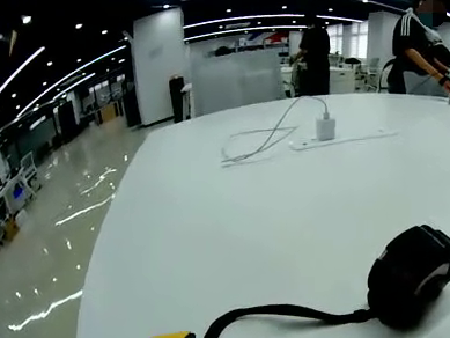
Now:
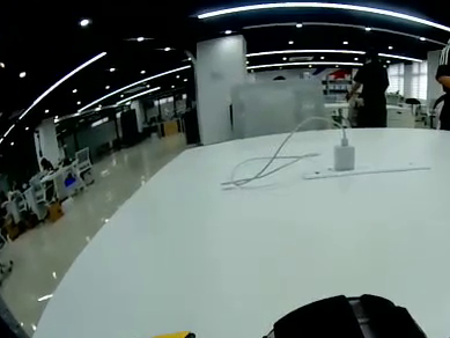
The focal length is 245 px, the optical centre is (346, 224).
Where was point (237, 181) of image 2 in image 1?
[236, 157]
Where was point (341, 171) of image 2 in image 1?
[325, 141]
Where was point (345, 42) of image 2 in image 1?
[284, 6]
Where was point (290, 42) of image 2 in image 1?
[228, 10]
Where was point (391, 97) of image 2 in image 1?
[332, 59]
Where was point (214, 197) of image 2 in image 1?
[217, 175]
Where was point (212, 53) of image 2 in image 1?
[149, 30]
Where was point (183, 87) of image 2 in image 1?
[118, 68]
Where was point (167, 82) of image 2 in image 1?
[102, 66]
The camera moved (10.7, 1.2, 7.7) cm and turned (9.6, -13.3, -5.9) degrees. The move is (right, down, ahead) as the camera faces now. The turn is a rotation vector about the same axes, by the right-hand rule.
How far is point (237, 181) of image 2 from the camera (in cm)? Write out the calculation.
In image 1: (236, 157)
Lens distortion: too large to triangulate
Depth by eye ≈ 48.4 cm
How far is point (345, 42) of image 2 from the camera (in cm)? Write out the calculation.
In image 1: (284, 6)
Lens distortion: too large to triangulate
Depth by eye ≈ 504.5 cm
